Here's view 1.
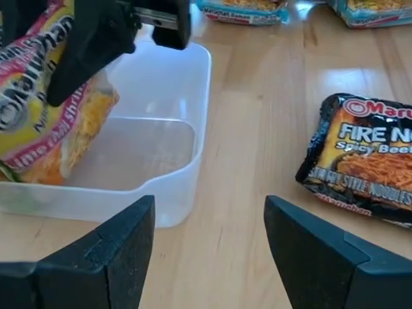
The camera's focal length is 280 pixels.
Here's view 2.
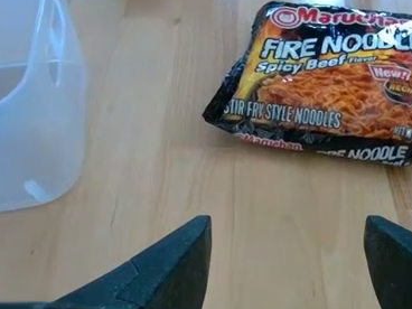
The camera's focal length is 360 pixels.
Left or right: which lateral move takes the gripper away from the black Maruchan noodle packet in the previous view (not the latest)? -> left
